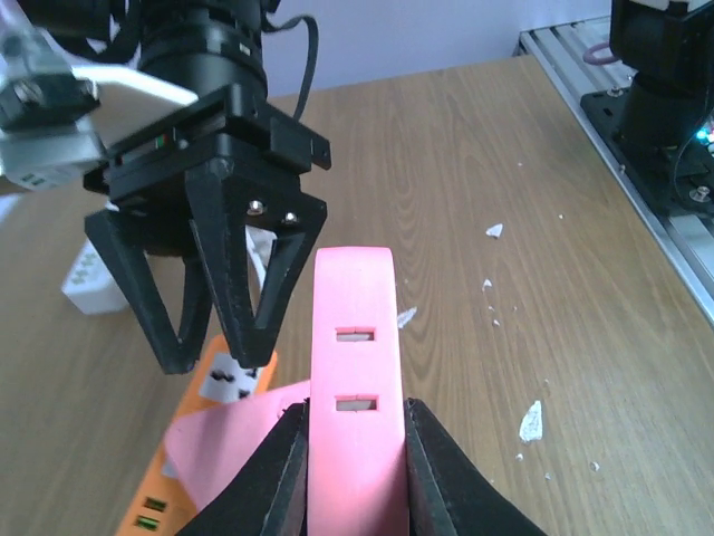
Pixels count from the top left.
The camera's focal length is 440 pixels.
shallower of pixel (x=664, y=147) and pixel (x=698, y=306) - pixel (x=698, y=306)
shallower of pixel (x=673, y=372) and pixel (x=54, y=417) - pixel (x=673, y=372)
shallower of pixel (x=664, y=302) and pixel (x=677, y=137) - pixel (x=664, y=302)
pixel (x=664, y=302) / pixel (x=350, y=190) distance - 29.5 centimeters
distance between pixel (x=698, y=306) and pixel (x=664, y=147) - 16.9 centimeters
point-to-point distance pixel (x=54, y=417)–pixel (x=677, y=137) - 57.7 centimeters
sensor-to-pixel (x=350, y=190) distance - 46.6 centimeters
